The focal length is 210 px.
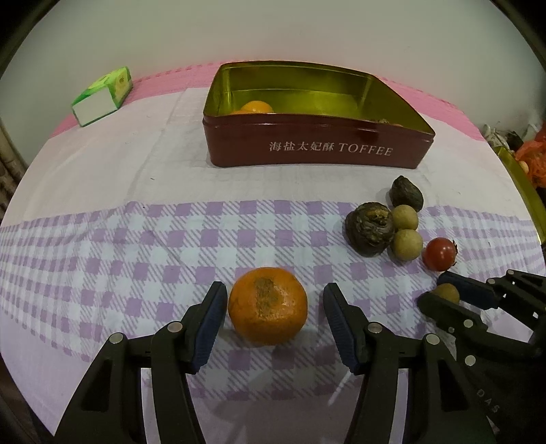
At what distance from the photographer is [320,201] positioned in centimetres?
16.2

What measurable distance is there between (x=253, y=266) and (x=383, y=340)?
0.09m

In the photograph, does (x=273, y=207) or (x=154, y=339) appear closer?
(x=154, y=339)

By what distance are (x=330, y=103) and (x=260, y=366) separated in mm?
320

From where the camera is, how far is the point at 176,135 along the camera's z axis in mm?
202

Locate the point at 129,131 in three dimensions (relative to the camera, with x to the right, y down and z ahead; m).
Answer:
(-0.198, -0.136, 0.213)

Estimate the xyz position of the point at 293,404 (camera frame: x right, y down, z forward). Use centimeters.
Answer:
(1.1, 10.2, 9.2)

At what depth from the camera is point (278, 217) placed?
0.15 m

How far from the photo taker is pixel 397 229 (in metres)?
0.14

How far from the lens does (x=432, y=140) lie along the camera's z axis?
0.532ft

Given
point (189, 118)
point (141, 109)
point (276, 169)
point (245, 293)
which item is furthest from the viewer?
point (141, 109)

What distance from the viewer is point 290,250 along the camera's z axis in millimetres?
141

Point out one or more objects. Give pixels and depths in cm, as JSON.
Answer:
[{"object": "purple checked tablecloth", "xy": [119, 246], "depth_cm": 13.2}, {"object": "orange fruit", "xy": [257, 107], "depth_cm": 17.7}, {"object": "open red toffee tin", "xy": [314, 150], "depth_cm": 17.2}, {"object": "mandarin", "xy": [268, 305], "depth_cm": 9.3}, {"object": "small brown round fruit", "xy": [447, 293], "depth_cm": 10.8}, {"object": "red cherry tomato", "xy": [439, 253], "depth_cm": 12.2}]

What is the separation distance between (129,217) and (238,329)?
12.7 cm

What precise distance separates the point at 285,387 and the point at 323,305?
56mm

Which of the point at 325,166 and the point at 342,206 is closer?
the point at 342,206

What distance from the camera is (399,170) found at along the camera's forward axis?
0.633ft

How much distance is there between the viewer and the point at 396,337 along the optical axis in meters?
0.07
